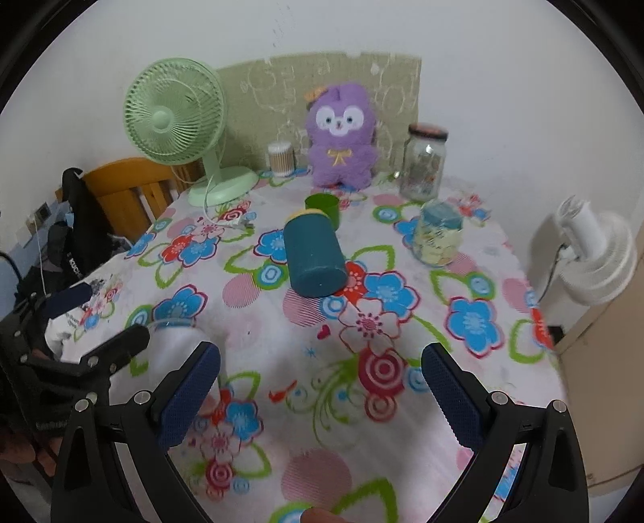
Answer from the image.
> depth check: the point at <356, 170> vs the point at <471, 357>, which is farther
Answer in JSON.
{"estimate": "point at <356, 170>"}
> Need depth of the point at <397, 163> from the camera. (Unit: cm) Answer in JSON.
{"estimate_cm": 50.6}
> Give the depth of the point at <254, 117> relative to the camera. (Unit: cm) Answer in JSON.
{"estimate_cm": 47.5}
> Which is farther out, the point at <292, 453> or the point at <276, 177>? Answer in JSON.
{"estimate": "point at <276, 177>"}
